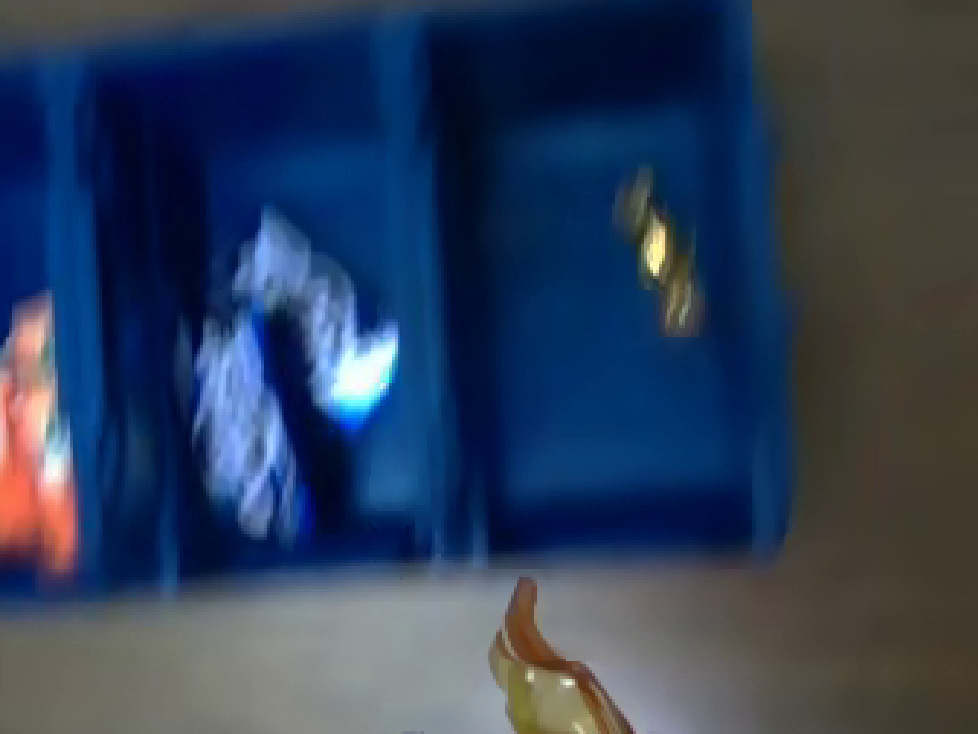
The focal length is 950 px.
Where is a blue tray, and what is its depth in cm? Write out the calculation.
Position in the image: (445, 126)
Edges: (249, 31), (282, 567)
Size in pixels = √((282 - 249)² + (567 - 31)²) = 537 px
Actual size ≈ 16.6 cm
Distance from the camera = focal length · actual size / size in pixels = 950 · 16.6 / 537 = 29.4 cm
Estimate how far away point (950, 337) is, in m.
0.335
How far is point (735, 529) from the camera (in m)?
0.311
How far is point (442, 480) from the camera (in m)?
0.274
